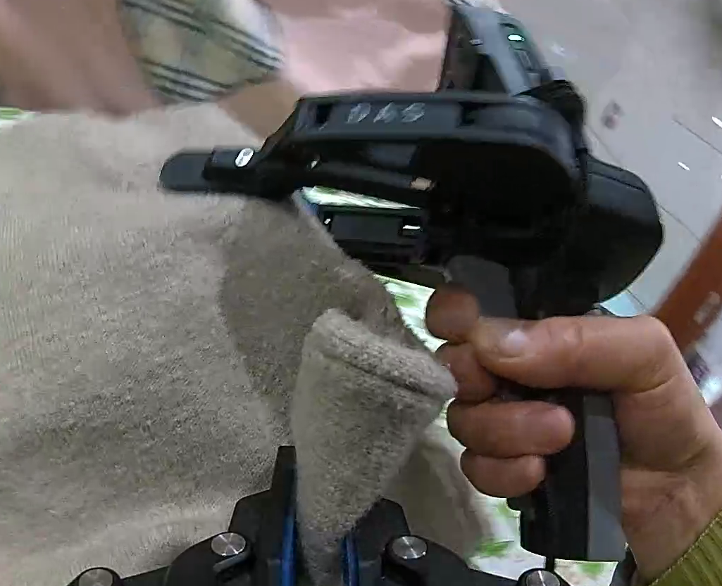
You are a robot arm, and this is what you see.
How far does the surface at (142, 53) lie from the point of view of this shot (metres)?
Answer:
0.399
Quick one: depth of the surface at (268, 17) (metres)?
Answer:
0.464
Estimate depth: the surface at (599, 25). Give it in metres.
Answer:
1.144
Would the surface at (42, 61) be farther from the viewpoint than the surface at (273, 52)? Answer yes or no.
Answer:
no
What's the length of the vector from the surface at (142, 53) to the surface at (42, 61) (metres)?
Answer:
0.117
